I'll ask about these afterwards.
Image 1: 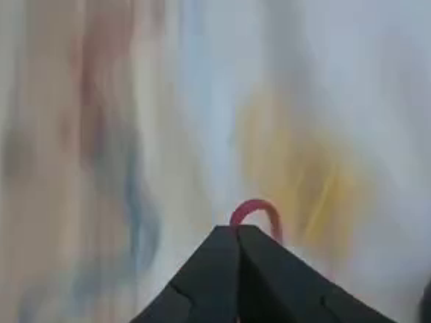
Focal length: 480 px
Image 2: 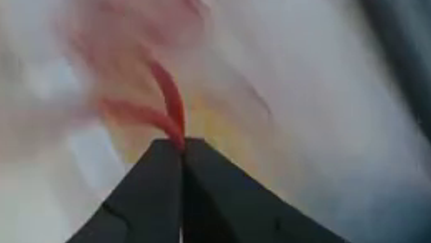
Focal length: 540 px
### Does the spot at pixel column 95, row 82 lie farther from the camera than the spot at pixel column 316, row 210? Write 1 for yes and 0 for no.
0

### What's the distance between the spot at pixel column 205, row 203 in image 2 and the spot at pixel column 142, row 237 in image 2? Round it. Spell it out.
Two centimetres

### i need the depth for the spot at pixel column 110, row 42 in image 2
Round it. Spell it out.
Thirty centimetres

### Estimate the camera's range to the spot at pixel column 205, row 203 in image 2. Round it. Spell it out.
Eight centimetres

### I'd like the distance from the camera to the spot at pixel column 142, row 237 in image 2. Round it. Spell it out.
Seven centimetres

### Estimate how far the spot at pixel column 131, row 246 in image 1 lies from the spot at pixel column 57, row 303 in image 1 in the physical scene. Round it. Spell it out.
Five centimetres

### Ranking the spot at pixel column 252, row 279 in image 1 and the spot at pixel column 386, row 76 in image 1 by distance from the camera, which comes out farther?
The spot at pixel column 386, row 76 in image 1

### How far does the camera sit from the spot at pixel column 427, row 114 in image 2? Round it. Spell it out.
Forty-one centimetres

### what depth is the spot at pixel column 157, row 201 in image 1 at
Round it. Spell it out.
Twenty-eight centimetres

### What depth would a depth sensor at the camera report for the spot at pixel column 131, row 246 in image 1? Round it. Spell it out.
Twenty-seven centimetres

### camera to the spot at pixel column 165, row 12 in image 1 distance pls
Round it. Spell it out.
Thirty-five centimetres

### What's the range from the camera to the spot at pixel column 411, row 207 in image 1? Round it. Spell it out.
Thirty-two centimetres

